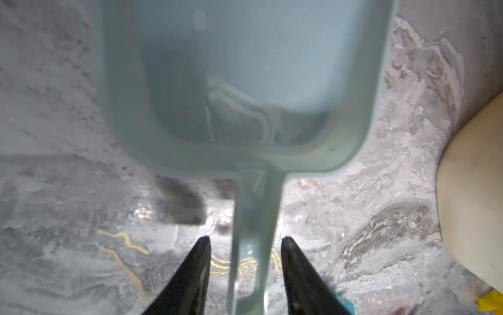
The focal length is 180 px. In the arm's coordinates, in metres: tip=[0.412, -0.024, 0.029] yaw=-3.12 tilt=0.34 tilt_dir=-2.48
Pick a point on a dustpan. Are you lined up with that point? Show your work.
Dustpan: pixel (238, 89)
Spot straight below the gripper: (237, 225)
Gap right in the image ≈ 0.002 m
Gap up in the image ≈ 0.077 m
Image right, in the arm's axes = (cos(yaw), sin(yaw)) = (cos(-3.12), sin(-3.12)) = (-1.000, -0.022)
Image up, in the arm's axes = (-sin(yaw), cos(yaw)) = (0.022, -1.000)
Move = gap right * image right + gap up * image up = 0.002 * (-1.000, -0.022) + 0.077 * (0.022, -1.000) = (0.000, -0.077) m
Target = tip + move = (0.412, -0.024) + (0.000, -0.077) = (0.412, -0.101) m
Length of the move = sqrt(0.000^2 + (-0.077)^2) = 0.077 m
Lined up (within 0.02 m)? 0.077 >= 0.02, so no
